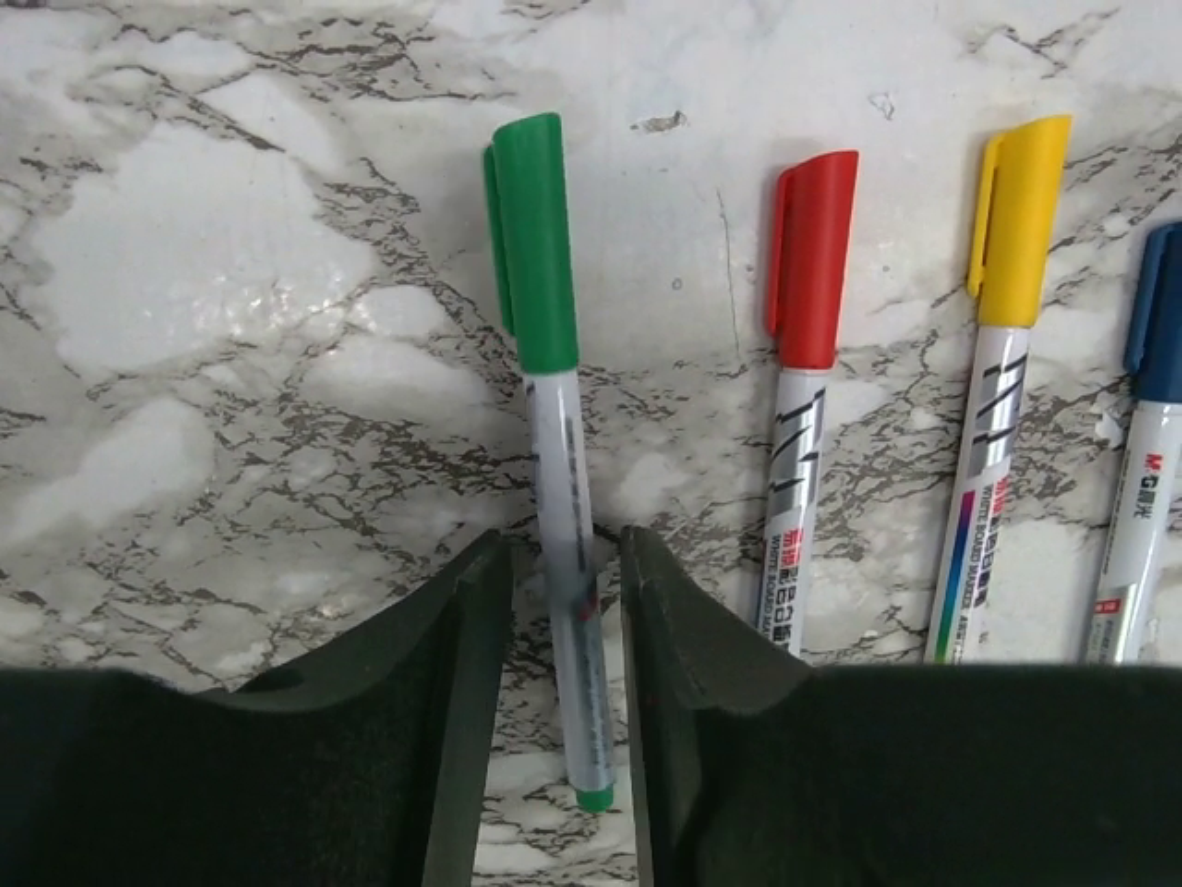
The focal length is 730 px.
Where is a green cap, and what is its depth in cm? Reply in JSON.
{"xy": [523, 157], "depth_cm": 11.4}
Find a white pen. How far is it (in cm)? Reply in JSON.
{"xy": [1138, 527], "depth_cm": 16.5}
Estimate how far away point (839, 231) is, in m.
0.139
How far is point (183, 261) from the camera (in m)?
0.132
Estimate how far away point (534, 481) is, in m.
0.138
